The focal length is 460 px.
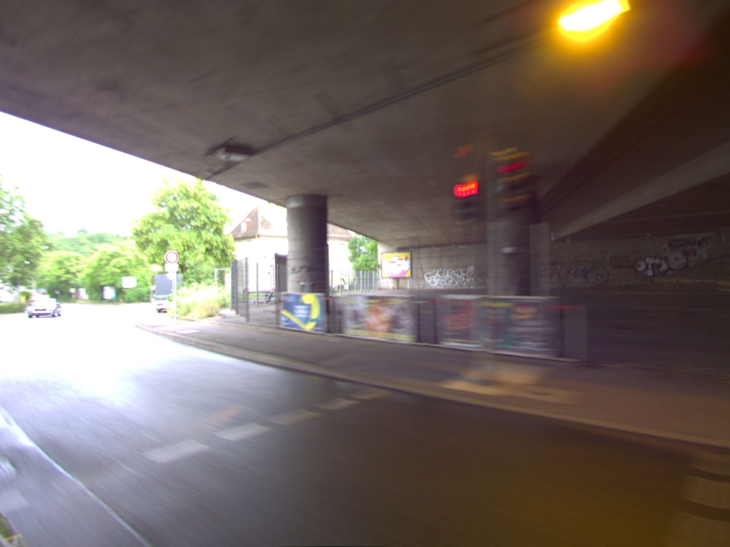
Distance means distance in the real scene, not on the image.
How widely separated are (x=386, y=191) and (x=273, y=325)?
616 cm

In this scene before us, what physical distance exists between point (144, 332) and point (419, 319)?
11.6 meters

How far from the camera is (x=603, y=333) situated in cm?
1125

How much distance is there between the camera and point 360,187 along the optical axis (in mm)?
15440

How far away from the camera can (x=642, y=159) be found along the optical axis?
677 inches

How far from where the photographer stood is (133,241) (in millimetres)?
43509

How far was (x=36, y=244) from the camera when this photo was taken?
46.0 meters

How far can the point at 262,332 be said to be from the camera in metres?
12.5

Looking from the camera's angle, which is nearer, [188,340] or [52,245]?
[188,340]

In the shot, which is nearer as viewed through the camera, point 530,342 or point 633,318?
point 530,342

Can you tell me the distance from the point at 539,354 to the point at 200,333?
9.89 metres

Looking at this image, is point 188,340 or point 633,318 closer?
point 188,340

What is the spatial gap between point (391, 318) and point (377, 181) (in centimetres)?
659

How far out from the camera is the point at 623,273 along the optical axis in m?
39.8

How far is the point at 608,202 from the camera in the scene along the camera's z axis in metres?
25.3

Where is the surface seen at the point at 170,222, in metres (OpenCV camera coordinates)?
(-20.42, -5.21, 46.55)

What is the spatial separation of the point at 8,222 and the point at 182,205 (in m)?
19.3

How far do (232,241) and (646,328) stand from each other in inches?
1644

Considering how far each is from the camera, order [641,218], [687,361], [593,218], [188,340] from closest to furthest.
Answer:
[687,361]
[188,340]
[641,218]
[593,218]

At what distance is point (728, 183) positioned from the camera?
16126 mm

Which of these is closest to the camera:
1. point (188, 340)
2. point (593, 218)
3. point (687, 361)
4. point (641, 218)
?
point (687, 361)

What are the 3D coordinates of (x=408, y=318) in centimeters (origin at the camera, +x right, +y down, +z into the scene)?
(82, 84, 884)

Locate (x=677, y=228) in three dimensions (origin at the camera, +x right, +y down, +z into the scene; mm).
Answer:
(21799, -3081, 33322)
